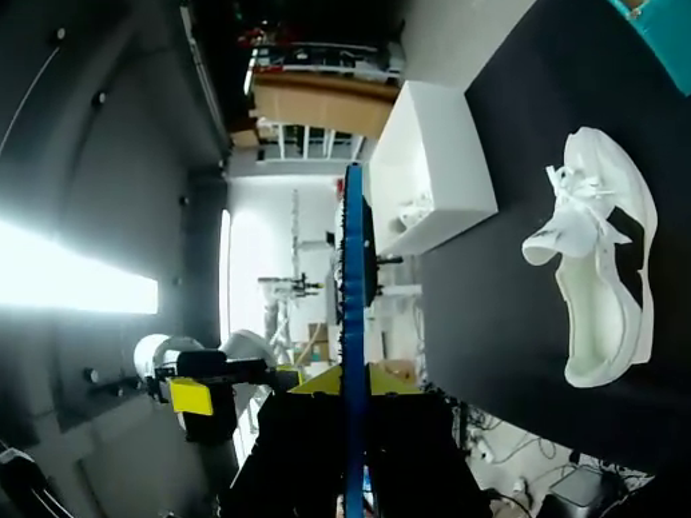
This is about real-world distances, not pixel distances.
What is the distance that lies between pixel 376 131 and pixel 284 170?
2077mm

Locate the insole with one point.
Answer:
(356, 297)

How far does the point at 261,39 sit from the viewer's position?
8.178ft

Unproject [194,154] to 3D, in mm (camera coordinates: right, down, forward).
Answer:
(-2652, -1833, 4206)

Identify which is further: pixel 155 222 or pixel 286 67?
pixel 155 222

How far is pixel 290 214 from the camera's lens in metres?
4.772

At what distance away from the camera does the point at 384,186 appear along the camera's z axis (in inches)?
33.56

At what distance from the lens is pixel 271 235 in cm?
468.3

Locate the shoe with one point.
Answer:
[603, 255]

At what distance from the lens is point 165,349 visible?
30.6cm

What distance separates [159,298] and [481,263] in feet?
14.151

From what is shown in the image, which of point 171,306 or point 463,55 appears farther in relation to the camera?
point 171,306

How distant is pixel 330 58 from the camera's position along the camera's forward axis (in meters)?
2.700

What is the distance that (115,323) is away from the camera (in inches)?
93.70

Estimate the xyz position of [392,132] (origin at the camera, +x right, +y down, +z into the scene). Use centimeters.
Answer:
(11.9, -32.8, 67.6)

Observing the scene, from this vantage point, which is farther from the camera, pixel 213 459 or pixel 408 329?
pixel 213 459

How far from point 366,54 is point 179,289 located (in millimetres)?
4503

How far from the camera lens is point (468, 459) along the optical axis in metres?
1.565

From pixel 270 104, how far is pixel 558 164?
3.486 meters
